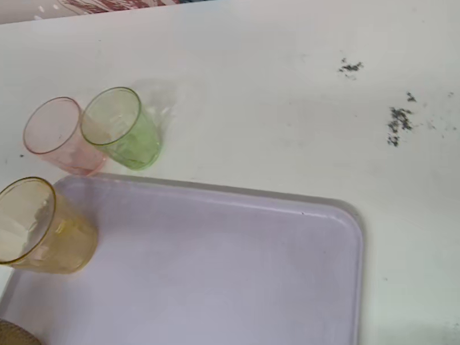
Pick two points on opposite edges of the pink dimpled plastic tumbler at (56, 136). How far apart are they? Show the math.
True size ~ 8.9 cm
Edge pixels: (41, 105), (76, 174)
Size in the image = sqrt((76 - 41)**2 + (174 - 105)**2) = 77 px
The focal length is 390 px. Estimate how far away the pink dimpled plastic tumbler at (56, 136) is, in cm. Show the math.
Depth = focal length * true size / size in the image = 390 * 8.9 / 77 = 45.1 cm
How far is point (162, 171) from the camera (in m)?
0.474
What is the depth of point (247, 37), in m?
0.544
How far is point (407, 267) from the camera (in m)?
0.358
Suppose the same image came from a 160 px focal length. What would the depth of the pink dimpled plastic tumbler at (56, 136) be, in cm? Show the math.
Depth = focal length * true size / size in the image = 160 * 8.9 / 77 = 18.5 cm
